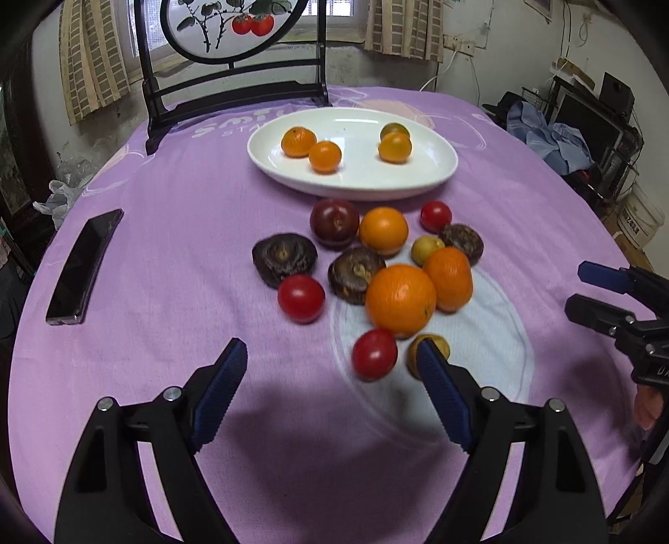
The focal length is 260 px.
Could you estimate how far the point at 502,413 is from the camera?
2.28 inches

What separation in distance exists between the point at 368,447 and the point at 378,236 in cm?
14.4

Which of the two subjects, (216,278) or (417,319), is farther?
(216,278)

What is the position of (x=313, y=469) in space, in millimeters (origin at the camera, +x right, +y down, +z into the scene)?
(-10, 108, 113)

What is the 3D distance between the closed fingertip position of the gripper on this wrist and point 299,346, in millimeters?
38

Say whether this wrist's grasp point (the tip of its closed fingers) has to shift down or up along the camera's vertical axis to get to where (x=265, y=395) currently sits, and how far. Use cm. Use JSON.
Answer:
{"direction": "down", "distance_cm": 3.8}

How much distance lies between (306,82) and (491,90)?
3.256 feet

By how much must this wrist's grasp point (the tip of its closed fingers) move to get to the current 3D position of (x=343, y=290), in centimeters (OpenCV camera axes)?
(0.9, -2.5, 4.3)

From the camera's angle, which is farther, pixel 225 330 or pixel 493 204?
pixel 493 204

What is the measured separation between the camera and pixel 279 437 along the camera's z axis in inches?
4.90

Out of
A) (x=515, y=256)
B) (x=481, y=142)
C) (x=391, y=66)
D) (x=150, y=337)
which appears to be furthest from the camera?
(x=391, y=66)

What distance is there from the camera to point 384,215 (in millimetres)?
188

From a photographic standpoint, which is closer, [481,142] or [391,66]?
[481,142]

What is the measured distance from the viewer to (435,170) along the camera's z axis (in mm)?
277

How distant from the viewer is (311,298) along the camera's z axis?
0.159 meters

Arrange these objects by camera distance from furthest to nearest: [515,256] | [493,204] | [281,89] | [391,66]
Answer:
[391,66]
[281,89]
[493,204]
[515,256]

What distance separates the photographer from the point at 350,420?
0.132 meters

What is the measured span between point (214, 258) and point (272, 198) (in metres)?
0.089

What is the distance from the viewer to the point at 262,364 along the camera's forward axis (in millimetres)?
152

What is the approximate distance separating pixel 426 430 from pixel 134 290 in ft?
0.821

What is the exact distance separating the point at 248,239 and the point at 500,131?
22.94 inches

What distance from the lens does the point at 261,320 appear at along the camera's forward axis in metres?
0.170

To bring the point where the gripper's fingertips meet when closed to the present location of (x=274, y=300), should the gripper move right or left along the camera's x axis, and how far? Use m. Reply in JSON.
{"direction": "left", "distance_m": 0.040}

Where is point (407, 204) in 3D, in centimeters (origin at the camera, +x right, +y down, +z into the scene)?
(7.9, -7.3, 24.8)

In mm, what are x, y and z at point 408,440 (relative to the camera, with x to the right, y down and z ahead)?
(45, 96, 123)

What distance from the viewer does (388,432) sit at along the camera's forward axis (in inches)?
4.99

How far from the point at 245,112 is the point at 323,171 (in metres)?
0.301
